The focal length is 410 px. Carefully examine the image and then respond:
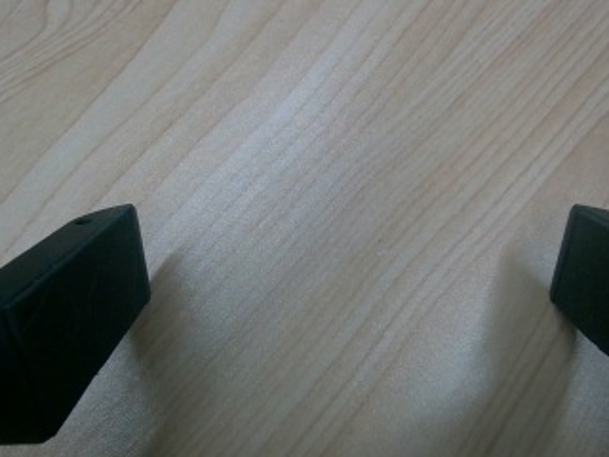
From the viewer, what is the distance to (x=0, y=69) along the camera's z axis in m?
0.123

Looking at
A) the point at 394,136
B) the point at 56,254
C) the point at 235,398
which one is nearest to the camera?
the point at 56,254

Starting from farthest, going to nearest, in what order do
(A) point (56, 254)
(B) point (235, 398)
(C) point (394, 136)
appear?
(C) point (394, 136)
(B) point (235, 398)
(A) point (56, 254)

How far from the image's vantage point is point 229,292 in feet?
0.314

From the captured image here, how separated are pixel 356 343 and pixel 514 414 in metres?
0.036

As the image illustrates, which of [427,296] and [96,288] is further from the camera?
[427,296]

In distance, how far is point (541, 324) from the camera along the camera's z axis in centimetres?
9.1

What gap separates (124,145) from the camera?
11.2 centimetres

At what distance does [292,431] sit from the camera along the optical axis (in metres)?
0.085

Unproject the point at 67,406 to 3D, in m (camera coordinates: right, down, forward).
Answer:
(-0.035, 0.027, 0.063)

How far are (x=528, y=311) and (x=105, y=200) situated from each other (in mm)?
106

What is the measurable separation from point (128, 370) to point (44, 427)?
3.2 cm

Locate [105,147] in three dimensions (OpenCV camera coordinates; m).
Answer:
(-0.053, -0.022, 0.112)

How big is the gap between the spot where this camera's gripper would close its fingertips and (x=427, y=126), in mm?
39

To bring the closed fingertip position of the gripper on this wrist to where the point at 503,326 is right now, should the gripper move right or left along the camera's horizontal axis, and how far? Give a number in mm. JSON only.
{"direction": "right", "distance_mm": 30}

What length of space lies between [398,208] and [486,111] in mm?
41

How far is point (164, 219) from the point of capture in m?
0.103

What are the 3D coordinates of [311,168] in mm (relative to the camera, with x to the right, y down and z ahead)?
(2, -16, 108)

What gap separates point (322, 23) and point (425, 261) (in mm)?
82

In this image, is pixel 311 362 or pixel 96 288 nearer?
pixel 96 288

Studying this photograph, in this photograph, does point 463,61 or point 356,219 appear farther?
point 463,61

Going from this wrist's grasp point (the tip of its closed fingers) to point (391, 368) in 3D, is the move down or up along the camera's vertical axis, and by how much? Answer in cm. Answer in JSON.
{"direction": "down", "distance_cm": 2.4}

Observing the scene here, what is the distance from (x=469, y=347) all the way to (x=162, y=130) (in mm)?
95

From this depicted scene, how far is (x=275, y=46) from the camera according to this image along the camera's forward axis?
125mm

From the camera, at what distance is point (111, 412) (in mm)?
87

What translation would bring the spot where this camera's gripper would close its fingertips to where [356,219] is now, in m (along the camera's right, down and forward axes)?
(-0.002, -0.009, -0.010)

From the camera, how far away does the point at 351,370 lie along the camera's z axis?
0.291 feet
